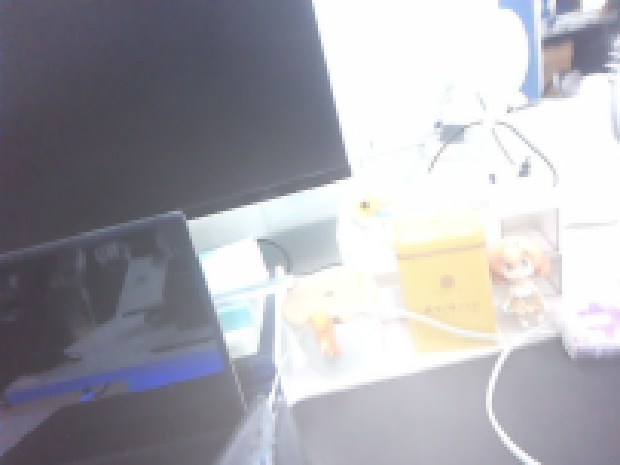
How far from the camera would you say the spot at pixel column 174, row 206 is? 18.4 inches.
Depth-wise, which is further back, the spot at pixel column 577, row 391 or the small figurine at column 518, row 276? The small figurine at column 518, row 276.
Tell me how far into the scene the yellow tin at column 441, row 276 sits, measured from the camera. 16.9 inches.
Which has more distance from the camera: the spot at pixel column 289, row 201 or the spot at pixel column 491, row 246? The spot at pixel column 289, row 201.
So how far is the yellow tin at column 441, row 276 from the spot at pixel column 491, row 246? 2.7 inches.
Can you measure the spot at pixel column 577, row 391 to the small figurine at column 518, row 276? 4.5 inches.
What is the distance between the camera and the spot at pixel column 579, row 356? 15.9 inches.
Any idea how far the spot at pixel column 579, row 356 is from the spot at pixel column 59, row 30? 22.1 inches.
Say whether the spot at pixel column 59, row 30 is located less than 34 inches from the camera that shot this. Yes.
